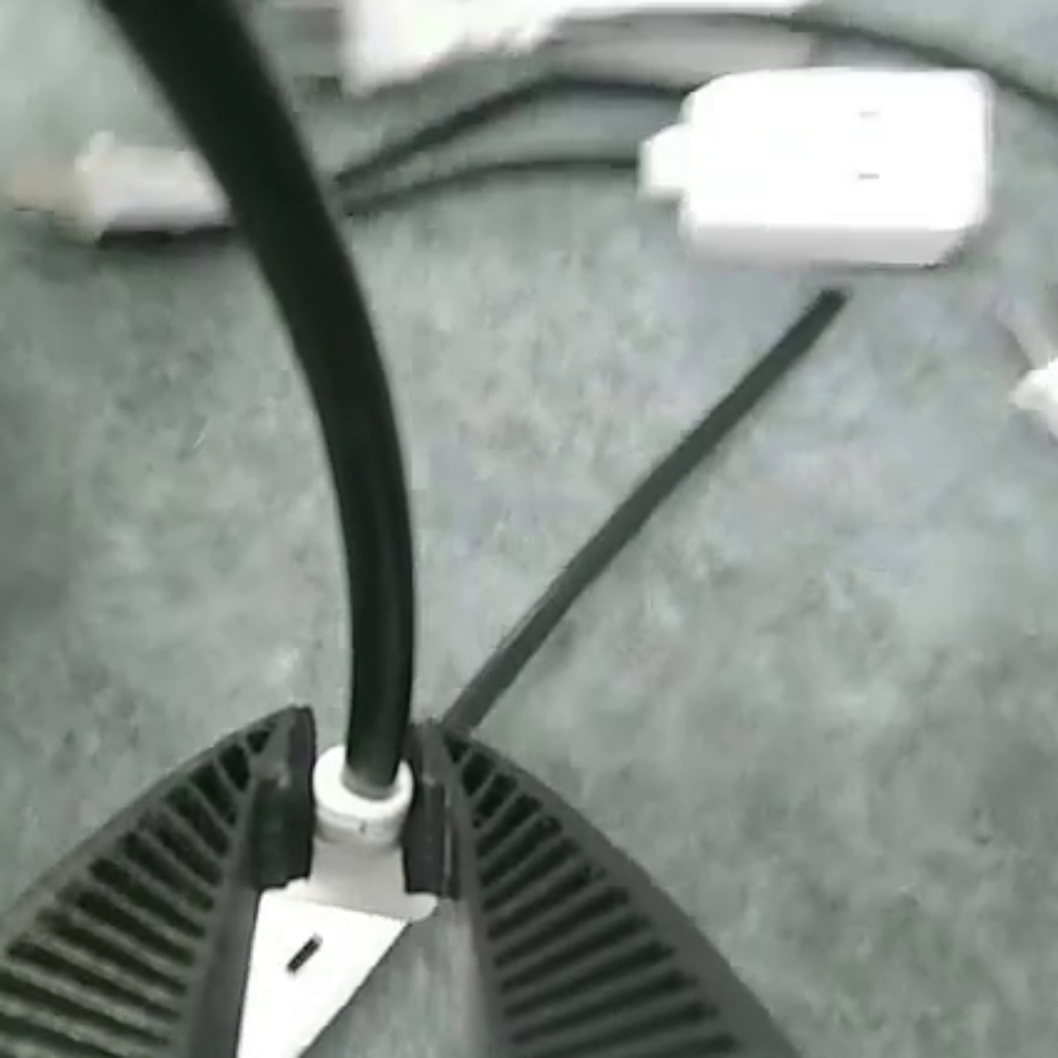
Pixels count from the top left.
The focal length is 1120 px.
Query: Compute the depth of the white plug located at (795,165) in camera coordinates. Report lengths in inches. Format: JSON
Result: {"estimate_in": 8.2}
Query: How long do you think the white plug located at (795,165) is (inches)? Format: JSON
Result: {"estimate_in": 2.5}
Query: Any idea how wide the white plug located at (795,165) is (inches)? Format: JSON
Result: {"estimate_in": 1.3}
